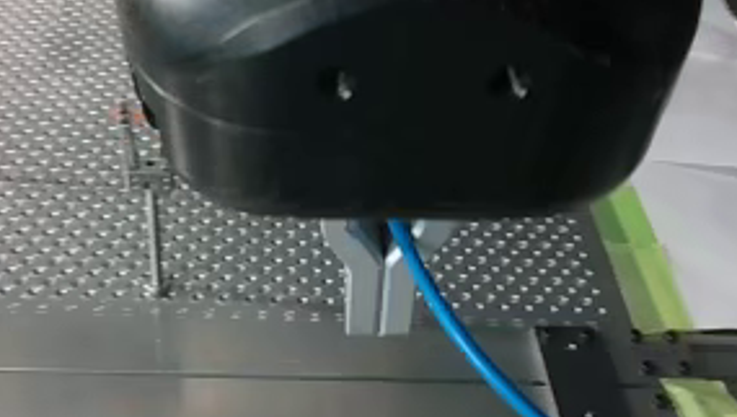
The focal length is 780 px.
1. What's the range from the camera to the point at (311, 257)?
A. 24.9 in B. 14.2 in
A. 24.9 in
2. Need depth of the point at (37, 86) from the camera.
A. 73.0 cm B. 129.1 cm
A. 73.0 cm
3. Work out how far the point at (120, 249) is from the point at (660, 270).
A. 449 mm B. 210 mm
A. 449 mm
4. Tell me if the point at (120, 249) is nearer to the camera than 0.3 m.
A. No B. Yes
A. No
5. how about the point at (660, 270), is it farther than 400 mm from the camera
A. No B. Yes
B. Yes
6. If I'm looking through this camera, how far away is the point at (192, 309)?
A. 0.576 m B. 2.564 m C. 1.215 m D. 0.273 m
A. 0.576 m
